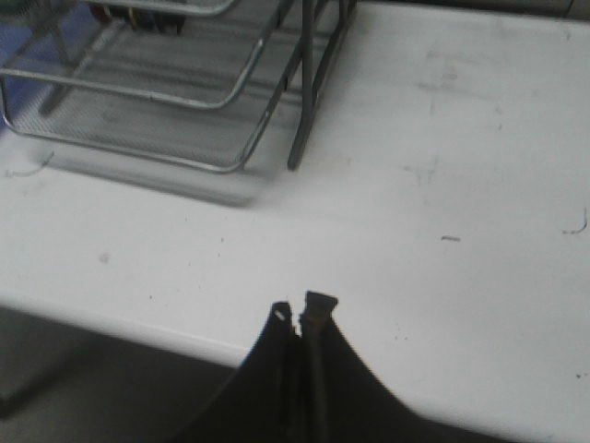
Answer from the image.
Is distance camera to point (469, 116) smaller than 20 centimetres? no
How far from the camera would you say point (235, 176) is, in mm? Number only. 430
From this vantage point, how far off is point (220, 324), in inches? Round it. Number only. 13
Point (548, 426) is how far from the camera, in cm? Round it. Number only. 29
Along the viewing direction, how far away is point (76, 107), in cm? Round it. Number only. 50
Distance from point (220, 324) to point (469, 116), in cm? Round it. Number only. 32
